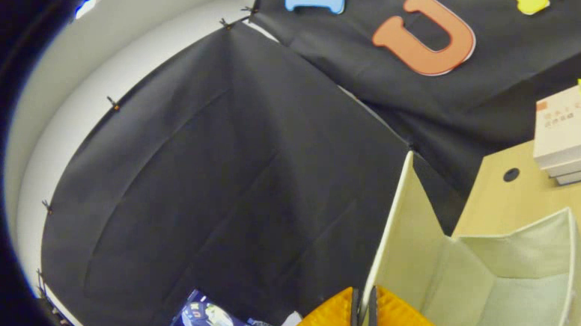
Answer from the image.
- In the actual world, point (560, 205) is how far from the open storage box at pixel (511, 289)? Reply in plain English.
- The 3D distance between point (560, 205) and the open storage box at pixel (511, 289) comes to 240 mm.
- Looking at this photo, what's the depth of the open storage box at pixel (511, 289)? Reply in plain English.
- The z-distance from the camera to the open storage box at pixel (511, 289) is 229 mm.
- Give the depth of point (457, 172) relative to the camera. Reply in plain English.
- The range from the camera to point (457, 172) is 864 mm.
